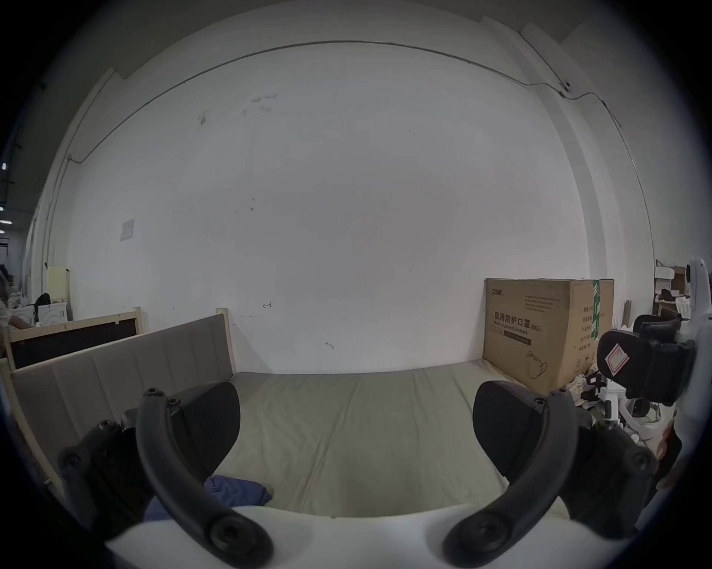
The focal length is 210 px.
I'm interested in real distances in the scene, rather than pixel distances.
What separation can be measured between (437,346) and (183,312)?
1.579 m

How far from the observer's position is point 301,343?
3.549 ft

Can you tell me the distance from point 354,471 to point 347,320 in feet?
2.428

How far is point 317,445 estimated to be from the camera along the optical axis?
0.528 m

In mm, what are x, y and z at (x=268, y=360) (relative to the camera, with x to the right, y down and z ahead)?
(-497, 423, 1077)

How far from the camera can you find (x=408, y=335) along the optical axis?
1.101 m

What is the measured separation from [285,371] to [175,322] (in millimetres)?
837

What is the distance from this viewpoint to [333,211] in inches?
41.93

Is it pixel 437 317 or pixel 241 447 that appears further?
pixel 437 317

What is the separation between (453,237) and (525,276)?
61.2cm

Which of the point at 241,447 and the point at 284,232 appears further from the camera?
the point at 284,232

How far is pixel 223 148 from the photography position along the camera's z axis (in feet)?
3.356

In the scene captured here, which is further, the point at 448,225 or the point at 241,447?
the point at 448,225

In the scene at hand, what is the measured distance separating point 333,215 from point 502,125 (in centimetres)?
154.2

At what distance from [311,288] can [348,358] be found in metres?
0.423

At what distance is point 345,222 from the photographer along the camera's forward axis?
1070mm

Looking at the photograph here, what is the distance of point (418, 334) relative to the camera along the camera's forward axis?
1103 mm

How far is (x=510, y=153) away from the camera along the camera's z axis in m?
1.075

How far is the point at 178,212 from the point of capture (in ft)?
3.367

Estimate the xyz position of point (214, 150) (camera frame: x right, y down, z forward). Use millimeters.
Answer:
(-962, -920, 1020)

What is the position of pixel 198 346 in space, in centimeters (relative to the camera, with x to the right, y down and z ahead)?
(-70.5, 27.2, 74.6)
